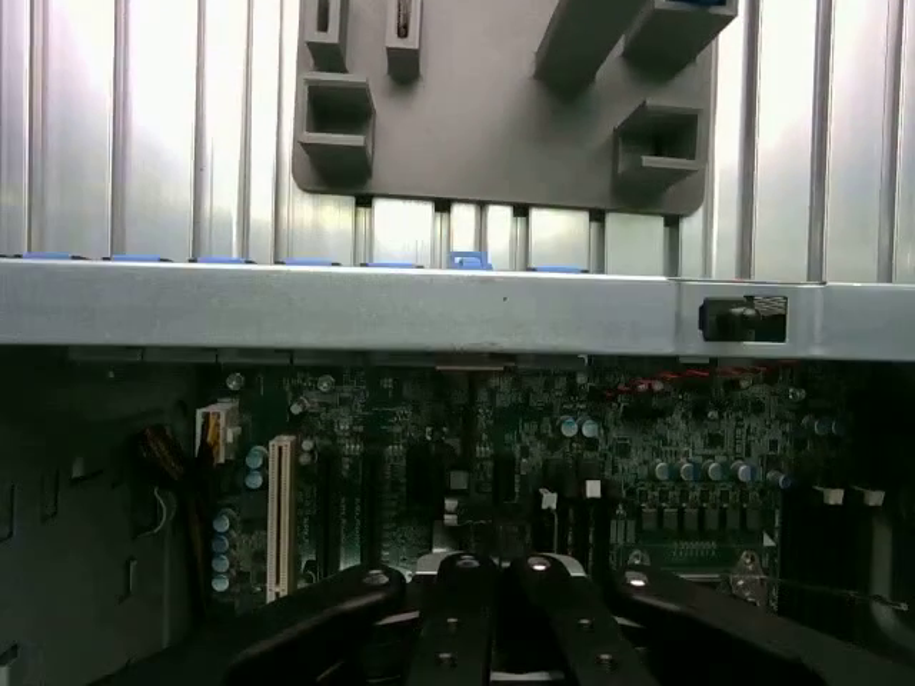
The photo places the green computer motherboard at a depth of 27 centimeters.
